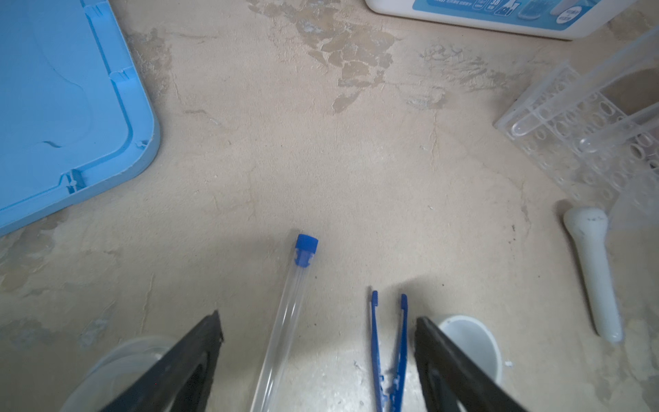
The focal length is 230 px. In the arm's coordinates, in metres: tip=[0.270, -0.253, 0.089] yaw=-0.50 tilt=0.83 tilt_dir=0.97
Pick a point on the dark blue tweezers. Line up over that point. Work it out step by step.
Dark blue tweezers: at (402, 353)
Spot straight below the gripper: (302, 314)
Gap right in the image: about 0.069 m
Gap up in the image: about -0.024 m
Image right, in the arm's axes = (cos(yaw), sin(yaw)) = (cos(-0.50), sin(-0.50)) = (0.878, -0.479)
Image up, in the arm's axes = (-sin(yaw), cos(yaw)) = (0.479, 0.878)
Move = gap right * image right + gap up * image up = 0.069 * (0.878, -0.479) + (-0.024) * (0.479, 0.878) = (0.049, -0.054) m
Goal = tip + move = (0.270, -0.253) + (0.049, -0.054) = (0.319, -0.307) m
Distance to move = sqrt(0.049^2 + (-0.054)^2) = 0.073 m
Lined up already (within 0.02 m)? 0.073 >= 0.02, so no
